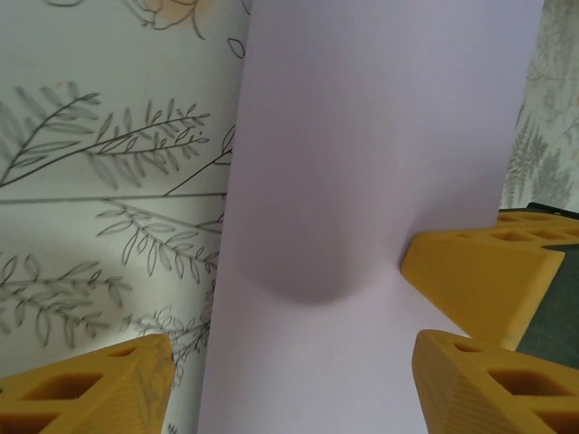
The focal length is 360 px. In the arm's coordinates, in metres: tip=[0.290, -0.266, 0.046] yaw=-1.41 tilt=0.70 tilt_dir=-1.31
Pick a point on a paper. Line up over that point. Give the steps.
Paper: at (378, 108)
Going straight down, the gripper lands at: (242, 307)
Gap right in the picture ≈ 0.041 m
Gap up in the picture ≈ 0.057 m
Picture right, in the arm's axes = (cos(yaw), sin(yaw)) = (cos(-1.41), sin(-1.41)) = (0.160, -0.987)
Picture up, in the arm's axes = (-sin(yaw), cos(yaw)) = (0.987, 0.160)
Move = gap right · picture right + gap up · picture up = 0.041 · (0.160, -0.987) + 0.057 · (0.987, 0.160) = (0.063, -0.031) m
Goal = tip + move = (0.290, -0.266) + (0.063, -0.031) = (0.353, -0.297) m
Distance to move = √(0.063² + (-0.031)²) = 0.070 m
Already lined up (within 0.02 m)? 0.070 ≥ 0.02, so no
